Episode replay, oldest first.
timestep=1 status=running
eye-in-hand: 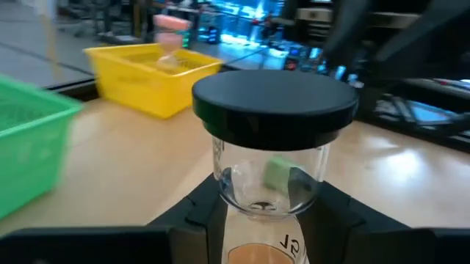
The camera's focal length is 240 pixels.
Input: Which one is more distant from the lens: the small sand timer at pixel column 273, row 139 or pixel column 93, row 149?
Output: pixel column 93, row 149
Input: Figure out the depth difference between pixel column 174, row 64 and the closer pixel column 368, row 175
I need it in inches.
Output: approximately 3.7 inches
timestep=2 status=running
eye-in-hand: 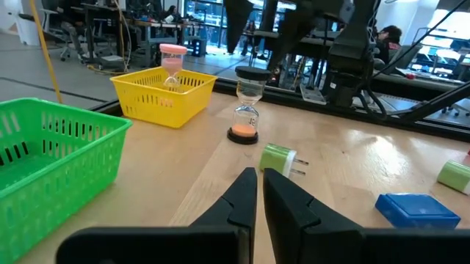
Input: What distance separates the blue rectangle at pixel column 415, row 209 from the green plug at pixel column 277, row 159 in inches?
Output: approximately 5.2 inches
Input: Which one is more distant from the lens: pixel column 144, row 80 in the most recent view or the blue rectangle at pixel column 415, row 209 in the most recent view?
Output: pixel column 144, row 80 in the most recent view
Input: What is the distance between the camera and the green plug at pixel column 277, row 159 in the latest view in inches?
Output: approximately 10.0 inches
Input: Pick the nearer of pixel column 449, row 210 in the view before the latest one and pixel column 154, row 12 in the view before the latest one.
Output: pixel column 449, row 210 in the view before the latest one
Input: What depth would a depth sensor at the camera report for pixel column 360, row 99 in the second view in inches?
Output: approximately 20.5 inches
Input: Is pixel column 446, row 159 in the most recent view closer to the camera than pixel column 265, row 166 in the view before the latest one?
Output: no
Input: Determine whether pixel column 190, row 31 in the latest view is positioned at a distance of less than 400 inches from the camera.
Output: yes
